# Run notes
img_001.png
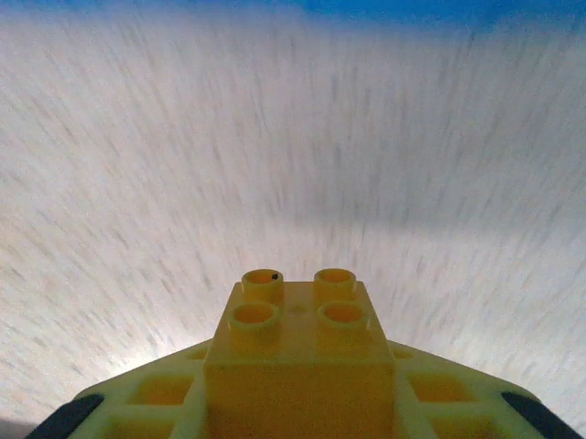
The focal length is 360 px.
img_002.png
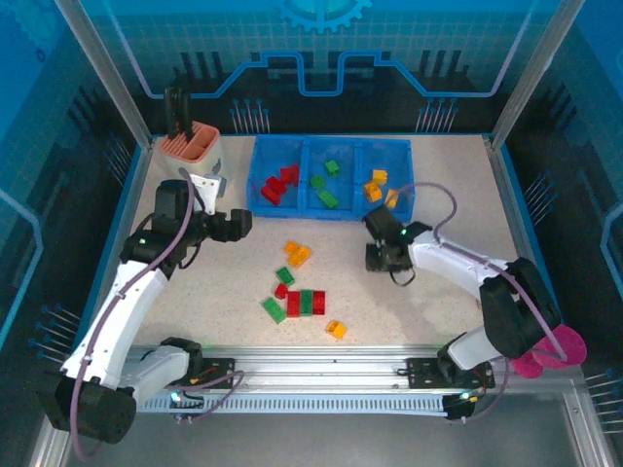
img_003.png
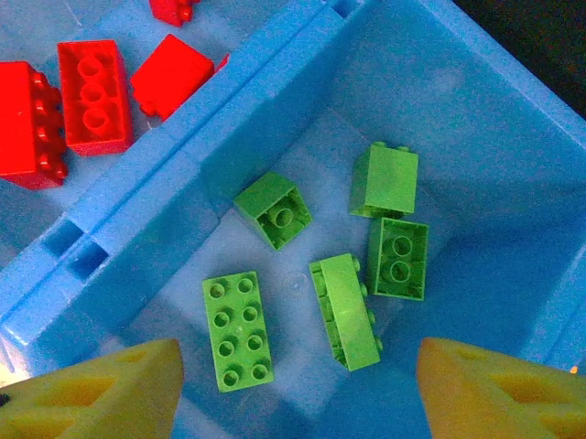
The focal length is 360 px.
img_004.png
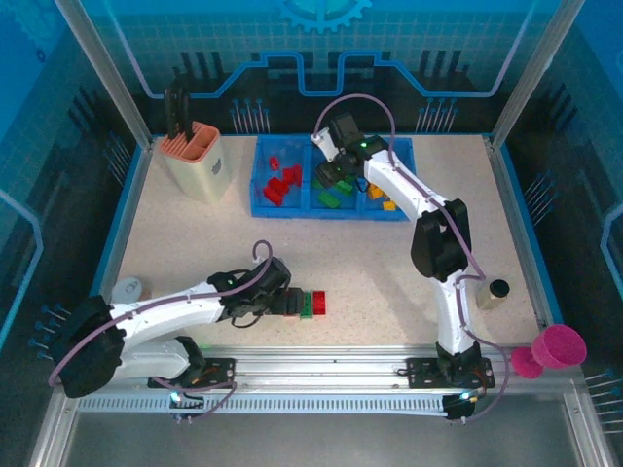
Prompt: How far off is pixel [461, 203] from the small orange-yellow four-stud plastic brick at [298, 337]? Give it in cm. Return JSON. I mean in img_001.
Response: {"estimate_cm": 12.0}

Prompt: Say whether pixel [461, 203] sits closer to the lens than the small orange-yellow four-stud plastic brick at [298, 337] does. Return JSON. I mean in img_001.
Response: {"estimate": false}

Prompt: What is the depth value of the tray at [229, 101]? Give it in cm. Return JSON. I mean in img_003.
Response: {"estimate_cm": 12.9}

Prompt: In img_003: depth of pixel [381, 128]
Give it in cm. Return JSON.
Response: {"estimate_cm": 23.0}

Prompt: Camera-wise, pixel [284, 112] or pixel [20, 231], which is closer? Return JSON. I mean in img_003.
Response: {"estimate": "pixel [284, 112]"}

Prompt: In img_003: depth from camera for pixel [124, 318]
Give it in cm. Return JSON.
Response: {"estimate_cm": 19.2}

